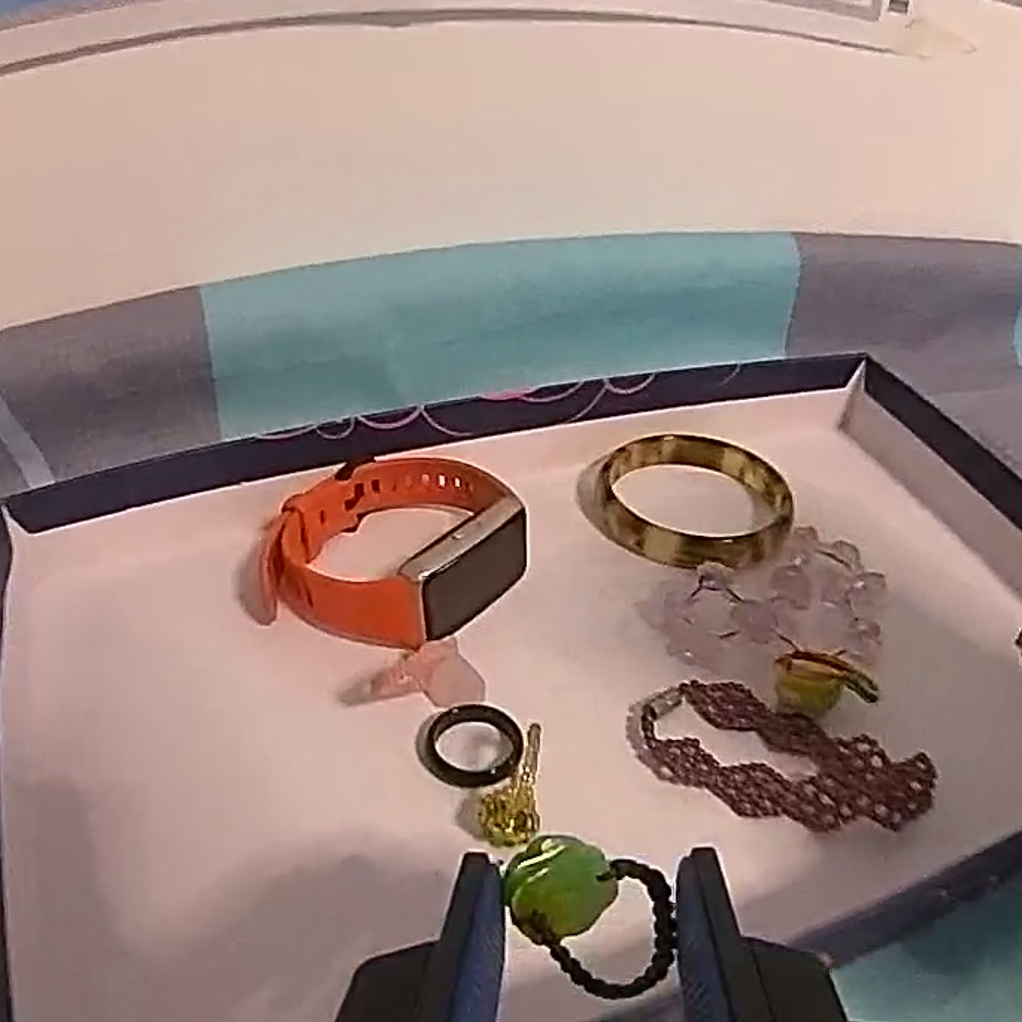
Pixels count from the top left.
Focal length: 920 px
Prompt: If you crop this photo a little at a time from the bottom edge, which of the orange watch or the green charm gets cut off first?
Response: the green charm

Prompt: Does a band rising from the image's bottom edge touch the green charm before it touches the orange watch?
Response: yes

